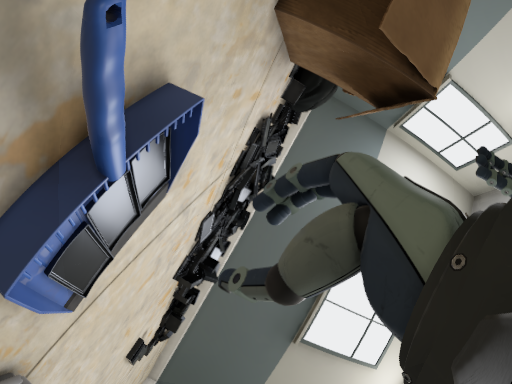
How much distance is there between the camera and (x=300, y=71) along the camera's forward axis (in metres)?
0.943

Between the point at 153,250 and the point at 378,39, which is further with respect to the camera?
the point at 153,250

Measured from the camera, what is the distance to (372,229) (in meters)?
0.067

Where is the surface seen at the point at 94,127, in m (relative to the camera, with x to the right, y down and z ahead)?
(-0.092, -0.037, 0.119)

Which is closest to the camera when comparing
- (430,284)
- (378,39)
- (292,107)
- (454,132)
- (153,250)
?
(430,284)

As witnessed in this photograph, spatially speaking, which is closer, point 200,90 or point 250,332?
point 200,90

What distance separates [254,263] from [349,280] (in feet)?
3.060

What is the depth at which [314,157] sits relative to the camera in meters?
2.471

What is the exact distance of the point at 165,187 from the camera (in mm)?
372

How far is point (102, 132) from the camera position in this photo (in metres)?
0.123

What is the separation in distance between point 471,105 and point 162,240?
2578 mm

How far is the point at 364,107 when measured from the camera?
8.349 ft

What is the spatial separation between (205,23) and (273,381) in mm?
2623

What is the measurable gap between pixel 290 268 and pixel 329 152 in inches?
100.84

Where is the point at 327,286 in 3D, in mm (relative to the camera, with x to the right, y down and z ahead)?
(25, 33, 82)

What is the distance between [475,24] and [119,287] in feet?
7.699

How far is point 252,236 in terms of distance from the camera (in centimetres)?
224.8

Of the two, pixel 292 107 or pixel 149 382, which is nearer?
pixel 292 107

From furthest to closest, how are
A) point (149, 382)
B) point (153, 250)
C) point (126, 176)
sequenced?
point (149, 382)
point (153, 250)
point (126, 176)

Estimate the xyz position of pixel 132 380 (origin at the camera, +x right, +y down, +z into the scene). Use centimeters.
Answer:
(-70.7, 107.9, 103.3)

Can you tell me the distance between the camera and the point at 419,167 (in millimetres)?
2552

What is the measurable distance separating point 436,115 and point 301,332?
8.061 feet

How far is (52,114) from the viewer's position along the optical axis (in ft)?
0.415
